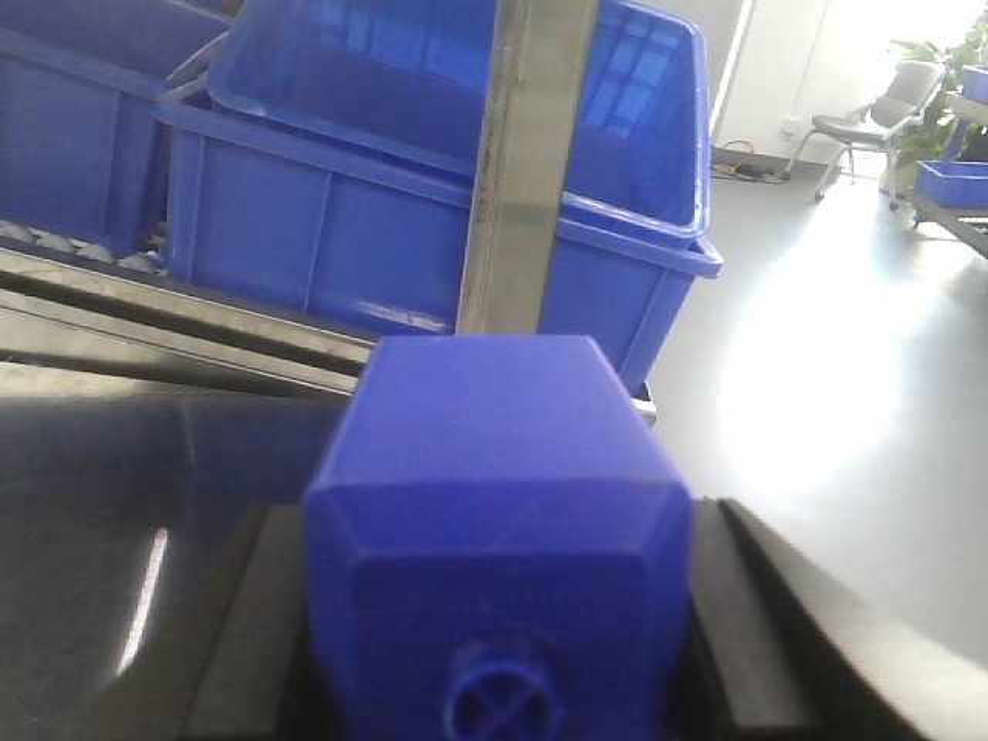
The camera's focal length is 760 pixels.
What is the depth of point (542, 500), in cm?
7.3
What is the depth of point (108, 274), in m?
0.633
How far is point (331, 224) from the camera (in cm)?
63.8
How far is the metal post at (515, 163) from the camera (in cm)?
53.5
